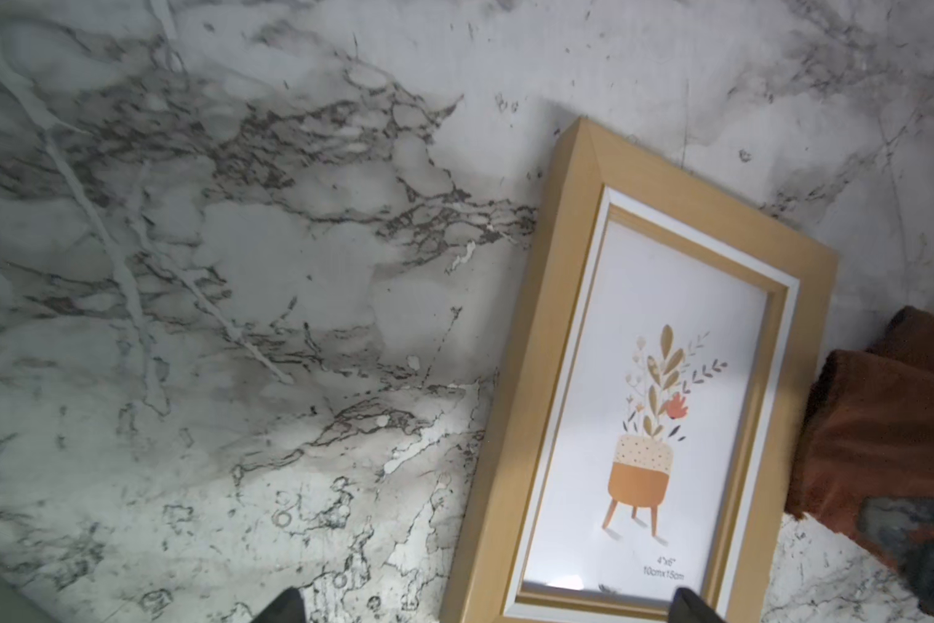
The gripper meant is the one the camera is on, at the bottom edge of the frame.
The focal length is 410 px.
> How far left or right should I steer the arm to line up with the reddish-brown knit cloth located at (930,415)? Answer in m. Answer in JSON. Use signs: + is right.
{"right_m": 0.204}
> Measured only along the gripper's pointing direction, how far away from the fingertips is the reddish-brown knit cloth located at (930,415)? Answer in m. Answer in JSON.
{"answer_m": 0.094}
